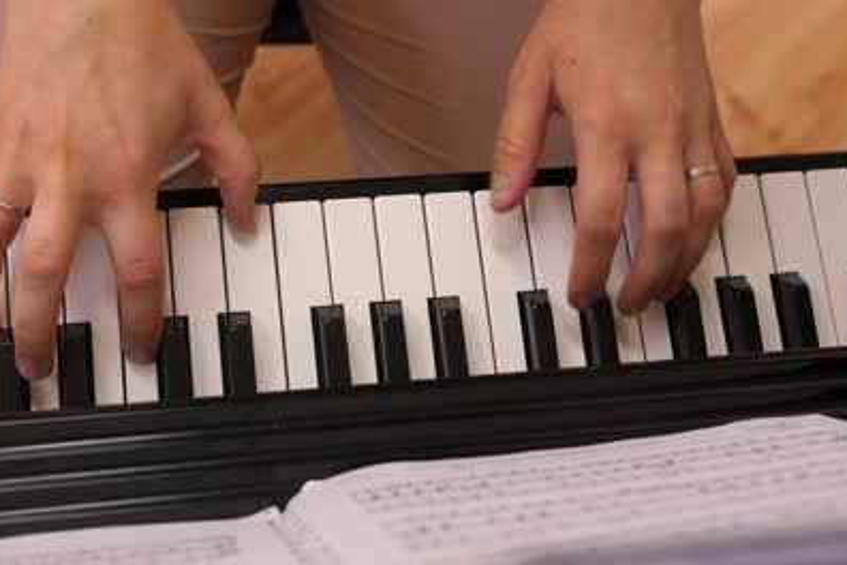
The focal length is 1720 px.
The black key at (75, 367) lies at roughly 78.1 centimetres from the camera.
